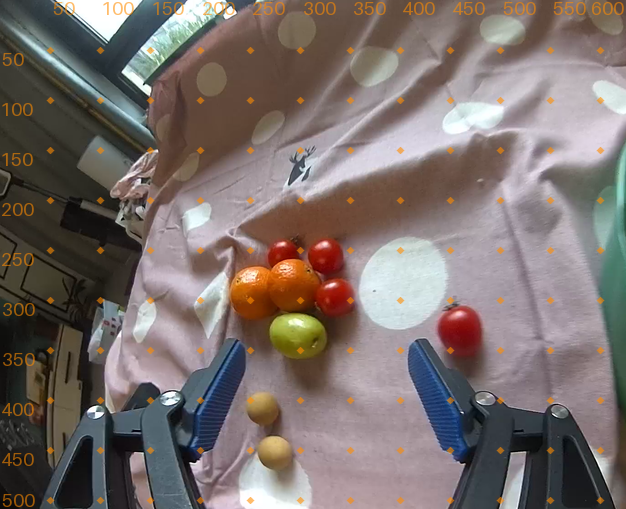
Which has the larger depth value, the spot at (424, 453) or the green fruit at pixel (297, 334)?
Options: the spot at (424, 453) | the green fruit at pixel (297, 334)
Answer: the green fruit at pixel (297, 334)
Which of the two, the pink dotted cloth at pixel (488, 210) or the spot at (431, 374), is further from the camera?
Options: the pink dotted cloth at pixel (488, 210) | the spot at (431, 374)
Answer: the pink dotted cloth at pixel (488, 210)
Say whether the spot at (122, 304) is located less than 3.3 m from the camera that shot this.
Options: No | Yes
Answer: Yes
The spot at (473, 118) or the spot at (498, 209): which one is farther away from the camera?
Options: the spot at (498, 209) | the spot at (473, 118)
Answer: the spot at (473, 118)
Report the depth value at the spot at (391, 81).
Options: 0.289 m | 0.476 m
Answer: 0.289 m
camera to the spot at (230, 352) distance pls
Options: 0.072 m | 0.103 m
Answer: 0.103 m
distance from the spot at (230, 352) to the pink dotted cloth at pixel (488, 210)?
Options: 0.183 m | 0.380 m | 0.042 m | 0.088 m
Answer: 0.183 m
